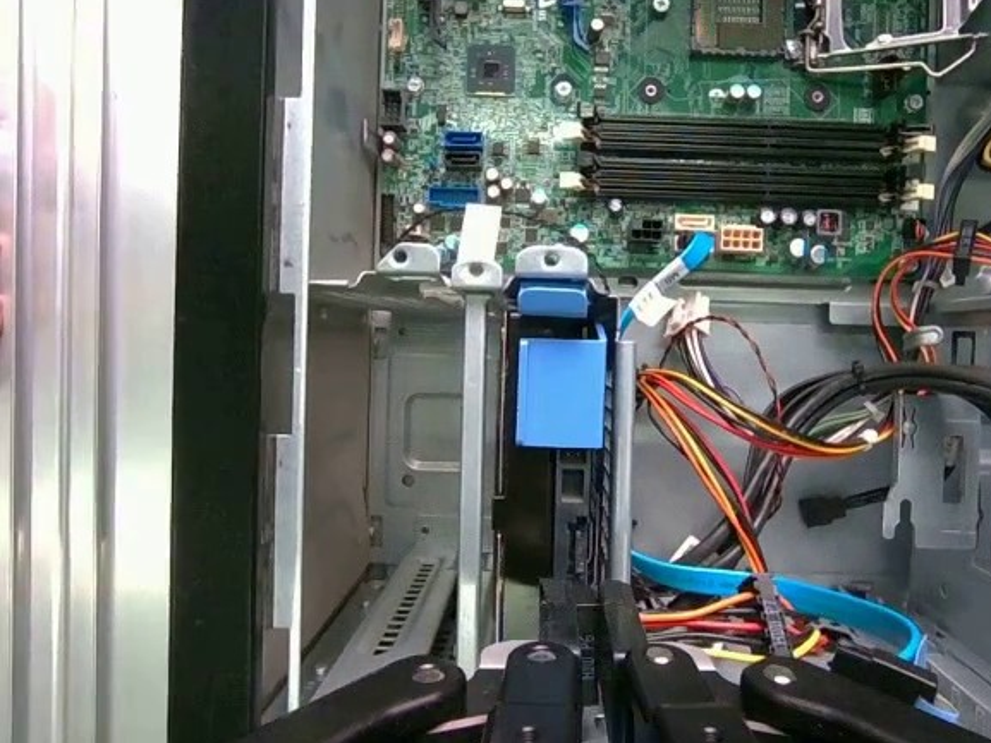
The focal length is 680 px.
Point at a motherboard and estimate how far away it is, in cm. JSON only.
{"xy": [605, 81], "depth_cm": 30.2}
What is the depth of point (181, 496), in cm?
14.7
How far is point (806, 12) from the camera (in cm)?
30.1
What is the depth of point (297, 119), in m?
0.15
